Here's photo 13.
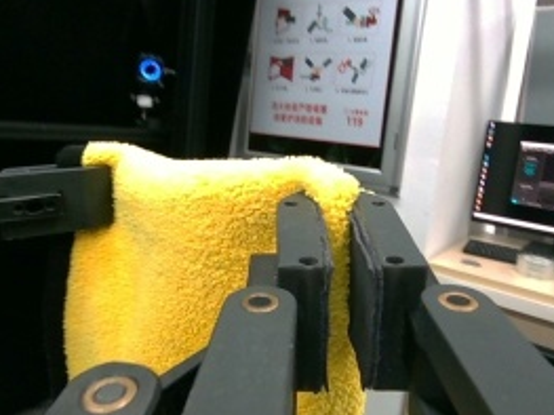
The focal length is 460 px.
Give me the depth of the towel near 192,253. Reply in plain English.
The towel near 192,253 appears at a camera distance of 0.14 m.
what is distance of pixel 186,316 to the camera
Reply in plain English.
In this image, the depth of pixel 186,316 is roughly 0.15 m.
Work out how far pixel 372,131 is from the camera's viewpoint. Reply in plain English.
The estimated depth of pixel 372,131 from the camera is 1.34 m.
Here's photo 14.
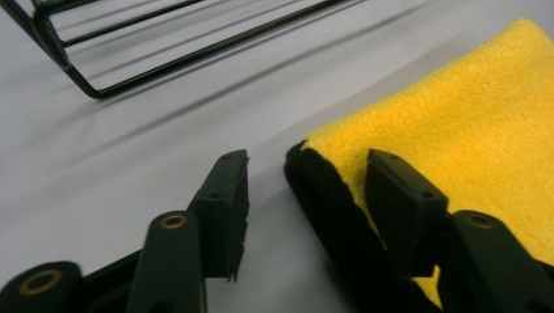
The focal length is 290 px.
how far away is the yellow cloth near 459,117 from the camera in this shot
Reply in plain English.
The distance from the camera to the yellow cloth near 459,117 is 0.12 m.
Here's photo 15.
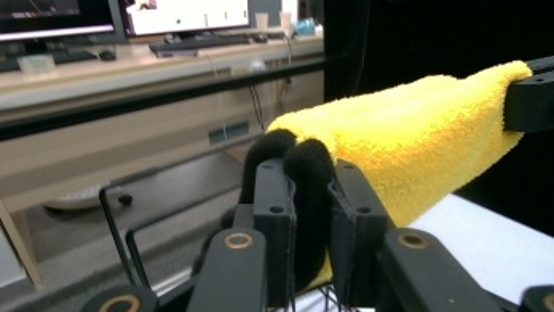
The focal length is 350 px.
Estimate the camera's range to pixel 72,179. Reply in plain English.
The depth at pixel 72,179 is 1.25 m.
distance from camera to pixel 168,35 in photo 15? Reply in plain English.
Pixel 168,35 in photo 15 has a depth from the camera of 1.61 m.
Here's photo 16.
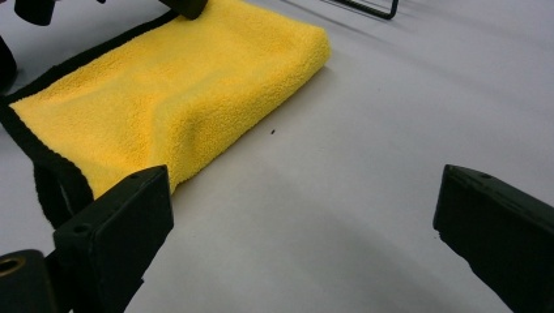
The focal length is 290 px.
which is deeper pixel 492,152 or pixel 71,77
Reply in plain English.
Of the two, pixel 492,152 and pixel 71,77, the farther is pixel 71,77.
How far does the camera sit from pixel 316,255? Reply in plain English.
Measured from the camera, pixel 316,255 is 0.14 m away.
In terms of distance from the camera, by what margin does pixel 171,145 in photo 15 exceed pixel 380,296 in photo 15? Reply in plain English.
The additional distance from the camera to pixel 171,145 in photo 15, beyond pixel 380,296 in photo 15, is 1.37 m.
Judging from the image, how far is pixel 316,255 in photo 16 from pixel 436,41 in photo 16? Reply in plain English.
Measured in 3D, the distance from pixel 316,255 in photo 16 to pixel 436,41 in photo 16 is 0.18 m.
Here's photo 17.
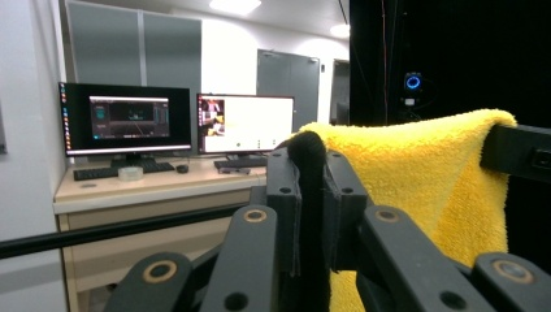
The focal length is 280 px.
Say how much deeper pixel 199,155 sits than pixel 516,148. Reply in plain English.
Depth-wise, pixel 199,155 exceeds pixel 516,148 by 1.62 m.
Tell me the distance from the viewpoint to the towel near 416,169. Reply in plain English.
Along the camera's viewing axis, the towel near 416,169 is 0.14 m out.
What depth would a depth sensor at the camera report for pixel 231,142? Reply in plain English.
Relative to the camera, pixel 231,142 sits at a depth of 1.71 m.
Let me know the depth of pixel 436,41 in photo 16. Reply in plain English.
Pixel 436,41 in photo 16 lies at roughly 0.21 m from the camera.
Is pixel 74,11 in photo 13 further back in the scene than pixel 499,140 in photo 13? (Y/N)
N.
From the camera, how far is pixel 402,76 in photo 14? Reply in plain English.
From where the picture was taken, pixel 402,76 in photo 14 is about 0.15 m away.
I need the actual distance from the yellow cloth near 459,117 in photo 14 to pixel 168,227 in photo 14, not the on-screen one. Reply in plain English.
The distance of the yellow cloth near 459,117 in photo 14 from pixel 168,227 in photo 14 is about 0.12 m.
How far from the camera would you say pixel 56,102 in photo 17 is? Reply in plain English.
The range from the camera to pixel 56,102 in photo 17 is 1.27 m.
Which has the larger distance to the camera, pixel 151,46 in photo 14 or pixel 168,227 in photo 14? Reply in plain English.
Of pixel 151,46 in photo 14 and pixel 168,227 in photo 14, the one sitting further away is pixel 151,46 in photo 14.
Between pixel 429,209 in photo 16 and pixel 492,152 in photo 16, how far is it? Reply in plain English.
The segment joining pixel 492,152 in photo 16 and pixel 429,209 in photo 16 has a length of 0.05 m.
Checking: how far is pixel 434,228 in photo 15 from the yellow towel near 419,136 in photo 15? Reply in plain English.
Pixel 434,228 in photo 15 and the yellow towel near 419,136 in photo 15 sit about 0.52 m from each other.
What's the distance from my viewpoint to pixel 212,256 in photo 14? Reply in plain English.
Relative to the camera, pixel 212,256 in photo 14 sits at a depth of 0.07 m.
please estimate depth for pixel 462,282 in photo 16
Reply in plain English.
The depth at pixel 462,282 in photo 16 is 0.12 m.
